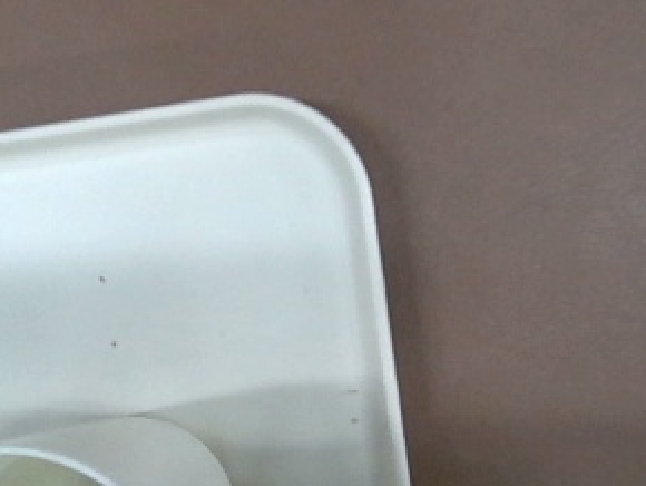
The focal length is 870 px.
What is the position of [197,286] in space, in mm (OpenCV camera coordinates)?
(-35, 12, 242)

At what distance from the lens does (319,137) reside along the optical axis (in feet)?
0.77

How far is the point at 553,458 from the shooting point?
0.23m

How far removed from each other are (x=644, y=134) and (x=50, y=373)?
179 mm

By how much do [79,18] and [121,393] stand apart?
0.11 metres

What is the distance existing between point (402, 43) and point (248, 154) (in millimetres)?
53

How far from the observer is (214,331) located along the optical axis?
241 mm

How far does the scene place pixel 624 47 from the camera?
9.18 inches

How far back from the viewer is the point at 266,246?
0.784 feet

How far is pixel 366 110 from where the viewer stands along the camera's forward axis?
241 mm

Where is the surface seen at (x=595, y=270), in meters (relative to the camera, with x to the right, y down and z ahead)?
(0.074, 0.007, 0.234)

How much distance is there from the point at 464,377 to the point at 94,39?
14.3cm

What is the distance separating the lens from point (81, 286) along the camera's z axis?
9.67 inches

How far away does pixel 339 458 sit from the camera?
23.7 centimetres

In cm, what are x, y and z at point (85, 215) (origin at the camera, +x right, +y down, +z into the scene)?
(-6.8, -0.8, 24.5)

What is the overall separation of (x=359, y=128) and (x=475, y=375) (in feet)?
0.25

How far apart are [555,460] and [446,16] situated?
125 mm

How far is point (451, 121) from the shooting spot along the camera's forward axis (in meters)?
0.24
